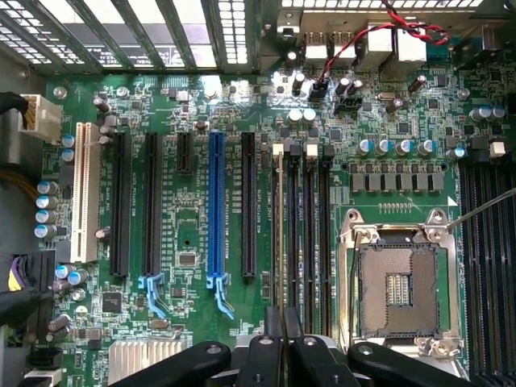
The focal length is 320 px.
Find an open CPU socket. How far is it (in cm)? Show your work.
Location: (400, 287)
Endpoints: (339, 284), (457, 283)
Span in pixels = √((457 − 339)² + (284 − 283)²) = 118 px
Real span ≈ 7.7 cm
Depth = focal length × real span ÷ span in pixels = 320 × 7.7 ÷ 118 = 20.9 cm
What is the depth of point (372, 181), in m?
0.205
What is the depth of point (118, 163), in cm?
20.4
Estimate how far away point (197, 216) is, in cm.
20.6
